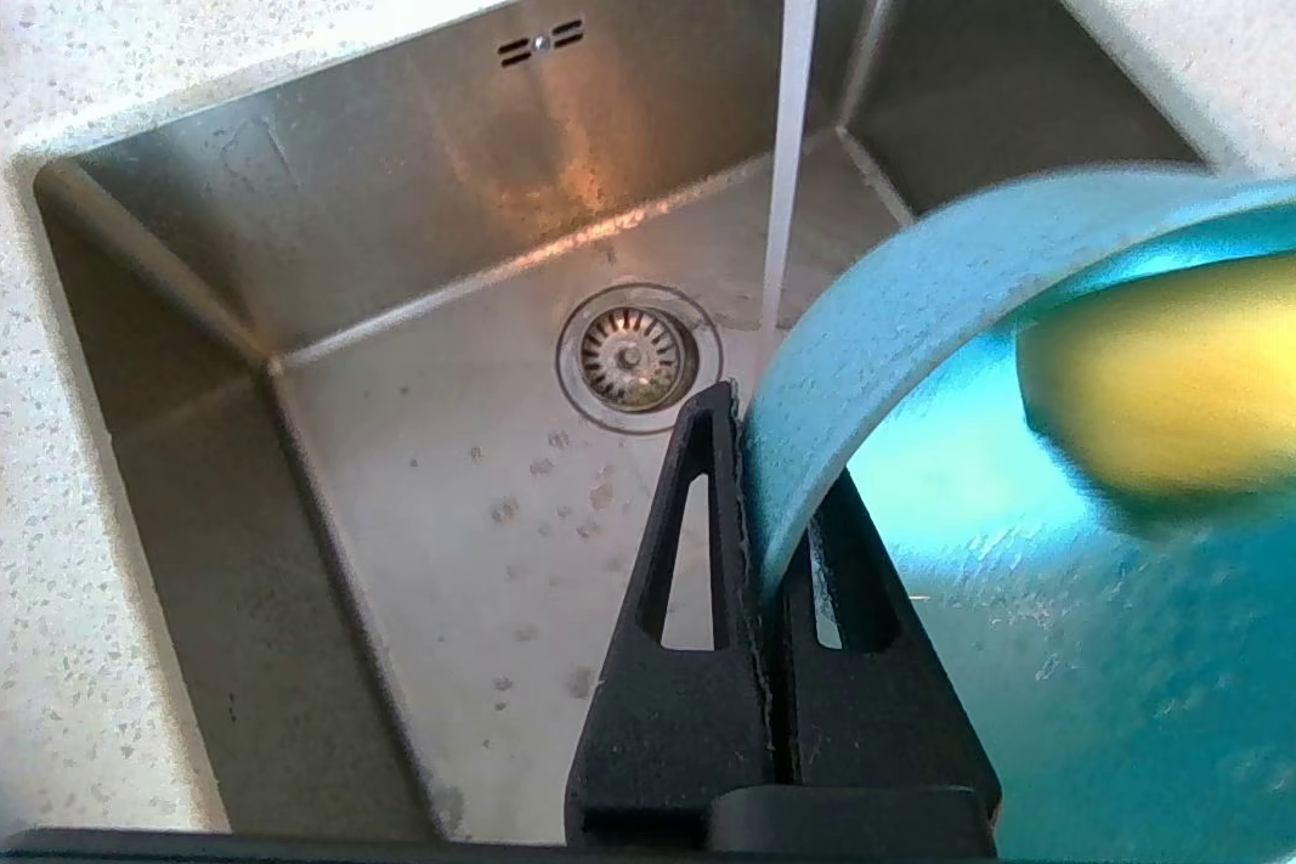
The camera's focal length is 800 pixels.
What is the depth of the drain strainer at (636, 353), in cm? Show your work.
Actual size ≈ 11.7 cm
Edge pixels: (579, 411), (691, 300)
Size in pixels = sqrt((691 - 579)^2 + (411 - 300)^2) = 158 px
Distance = focal length * actual size / size in pixels = 800 * 11.7 / 158 = 59.2 cm
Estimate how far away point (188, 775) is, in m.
0.268
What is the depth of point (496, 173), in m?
0.511
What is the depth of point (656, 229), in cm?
60.6
